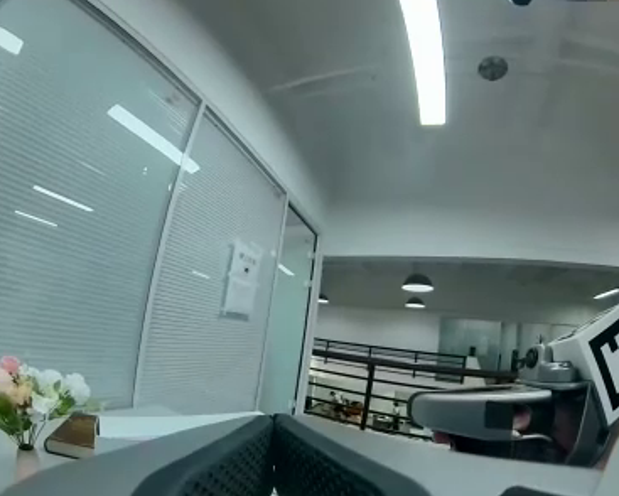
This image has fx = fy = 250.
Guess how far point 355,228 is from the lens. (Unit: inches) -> 128
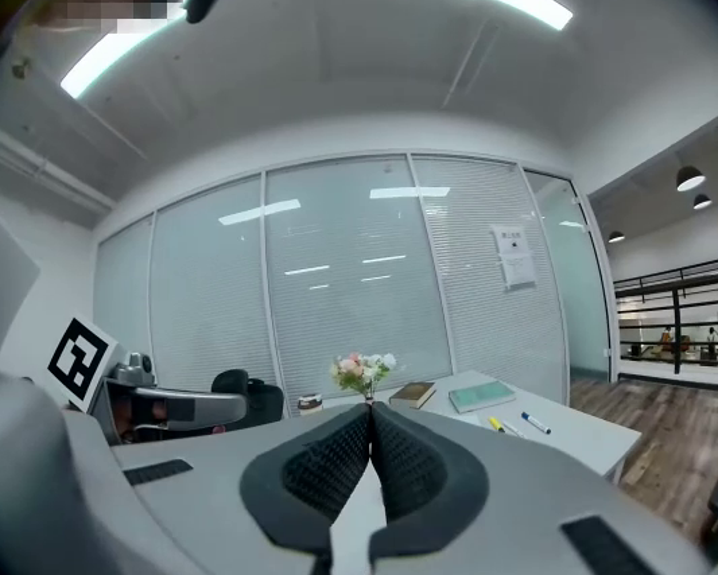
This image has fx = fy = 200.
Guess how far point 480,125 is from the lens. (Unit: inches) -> 62
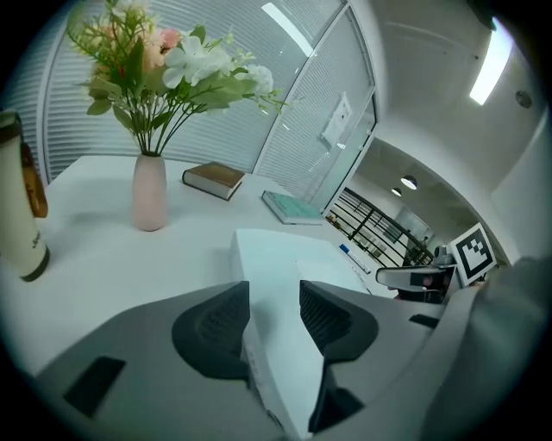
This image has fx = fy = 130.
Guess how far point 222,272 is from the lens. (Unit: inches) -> 8
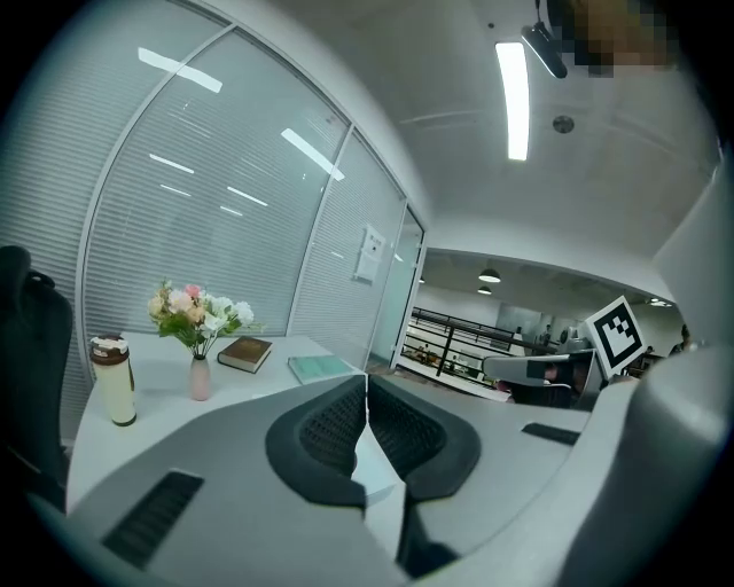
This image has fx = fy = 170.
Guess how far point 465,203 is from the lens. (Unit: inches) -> 105
